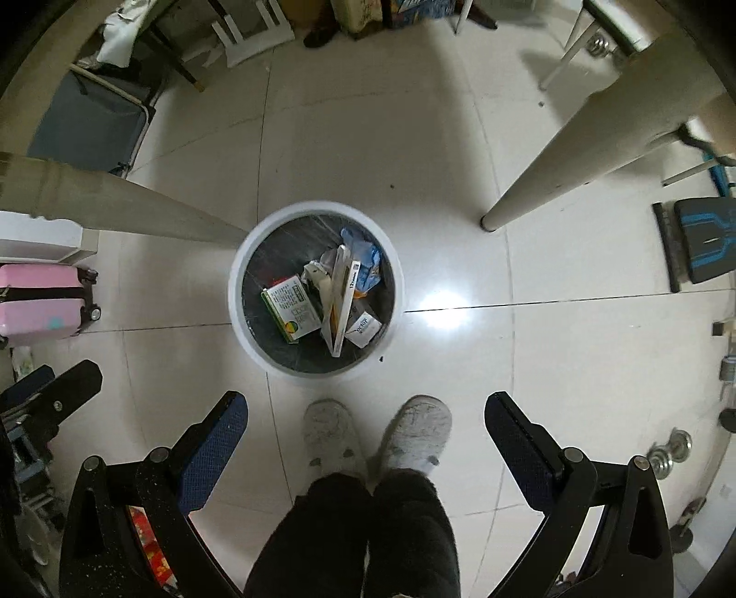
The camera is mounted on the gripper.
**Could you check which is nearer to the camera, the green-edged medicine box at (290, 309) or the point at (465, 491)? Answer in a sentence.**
The green-edged medicine box at (290, 309) is in front.

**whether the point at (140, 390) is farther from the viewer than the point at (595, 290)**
yes

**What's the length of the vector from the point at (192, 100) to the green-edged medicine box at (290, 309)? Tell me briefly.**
~91.4 cm

